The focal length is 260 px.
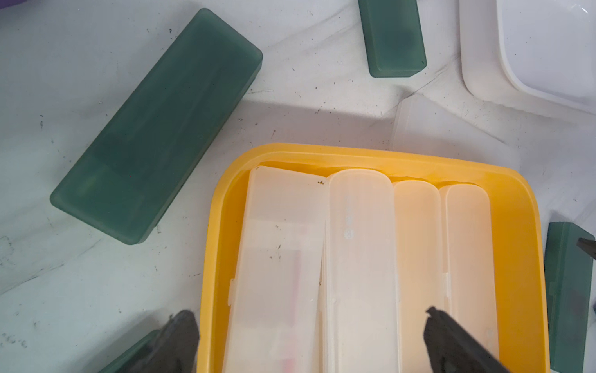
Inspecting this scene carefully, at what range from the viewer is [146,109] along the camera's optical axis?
22.5cm

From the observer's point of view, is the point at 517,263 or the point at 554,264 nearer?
the point at 517,263

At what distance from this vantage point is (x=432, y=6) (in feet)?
1.16

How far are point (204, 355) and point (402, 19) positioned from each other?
371mm

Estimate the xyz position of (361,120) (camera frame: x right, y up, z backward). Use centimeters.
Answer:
(7.6, 7.4, -30.9)

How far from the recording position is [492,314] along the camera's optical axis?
30.1cm

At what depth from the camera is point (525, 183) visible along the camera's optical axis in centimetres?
27.9

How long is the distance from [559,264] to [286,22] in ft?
1.61

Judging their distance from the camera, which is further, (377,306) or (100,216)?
(377,306)

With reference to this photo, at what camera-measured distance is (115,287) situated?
23.5 centimetres

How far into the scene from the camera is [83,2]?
0.783 ft

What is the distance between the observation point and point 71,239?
0.750ft

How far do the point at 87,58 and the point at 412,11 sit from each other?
346 mm

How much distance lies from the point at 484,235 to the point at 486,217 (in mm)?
21

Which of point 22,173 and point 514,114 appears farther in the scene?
point 514,114

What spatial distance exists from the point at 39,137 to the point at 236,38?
0.18m

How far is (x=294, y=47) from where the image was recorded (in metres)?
0.29

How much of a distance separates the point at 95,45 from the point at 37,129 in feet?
0.26

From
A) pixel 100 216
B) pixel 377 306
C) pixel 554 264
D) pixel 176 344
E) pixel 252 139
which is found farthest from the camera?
pixel 554 264

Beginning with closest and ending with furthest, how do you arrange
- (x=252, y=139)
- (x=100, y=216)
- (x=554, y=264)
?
(x=100, y=216), (x=252, y=139), (x=554, y=264)

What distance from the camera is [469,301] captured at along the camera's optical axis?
29.6 cm

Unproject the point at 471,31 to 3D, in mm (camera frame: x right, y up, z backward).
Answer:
(232, 194, -327)

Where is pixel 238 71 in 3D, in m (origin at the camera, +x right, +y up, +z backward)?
(-0.054, 0.101, -0.246)
